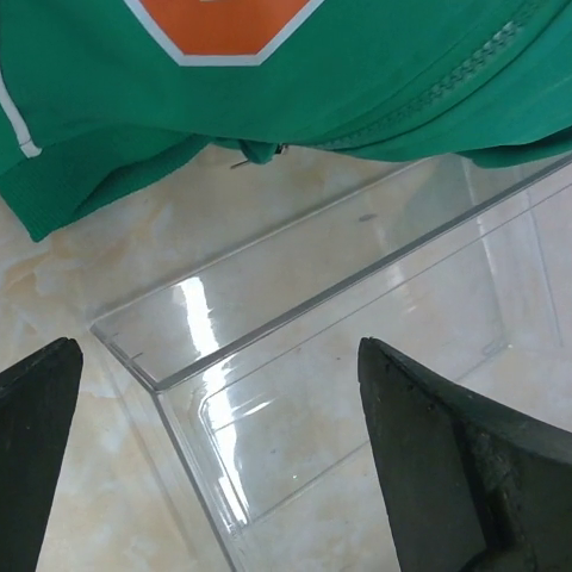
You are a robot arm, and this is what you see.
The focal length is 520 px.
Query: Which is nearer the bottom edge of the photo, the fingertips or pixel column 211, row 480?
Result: Pixel column 211, row 480.
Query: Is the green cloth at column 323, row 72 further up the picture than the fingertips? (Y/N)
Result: Y.
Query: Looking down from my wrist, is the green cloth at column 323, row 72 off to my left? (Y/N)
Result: N.
